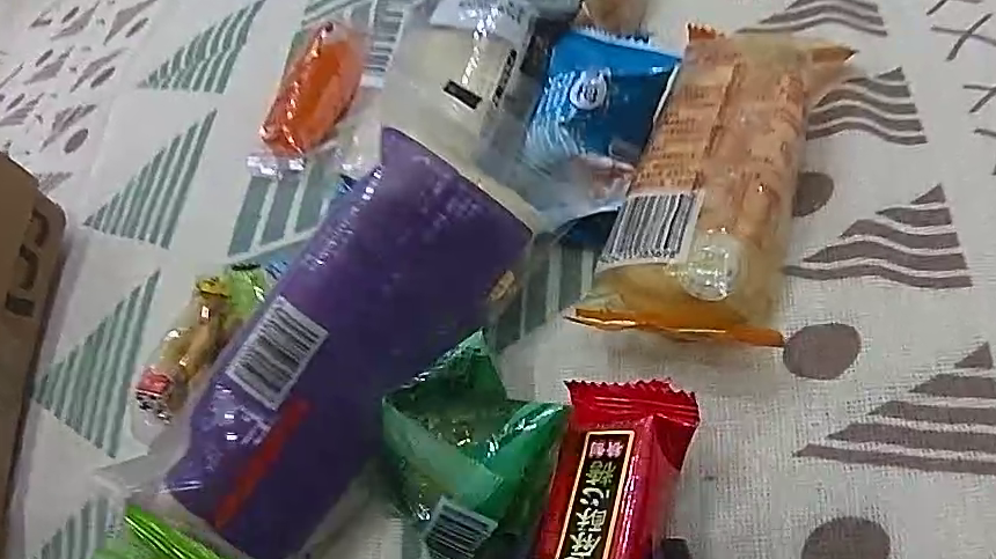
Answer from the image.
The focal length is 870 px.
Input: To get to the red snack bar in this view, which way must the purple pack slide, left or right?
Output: Right
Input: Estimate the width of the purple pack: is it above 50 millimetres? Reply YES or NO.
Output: NO
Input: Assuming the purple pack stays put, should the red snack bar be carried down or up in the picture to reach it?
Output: Up
